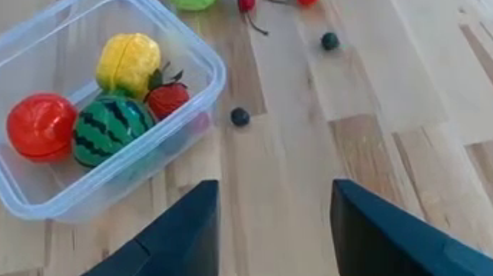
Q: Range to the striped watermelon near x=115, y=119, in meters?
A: 0.335
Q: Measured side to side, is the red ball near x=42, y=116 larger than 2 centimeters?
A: yes
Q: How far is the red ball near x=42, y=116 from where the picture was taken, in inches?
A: 13.5
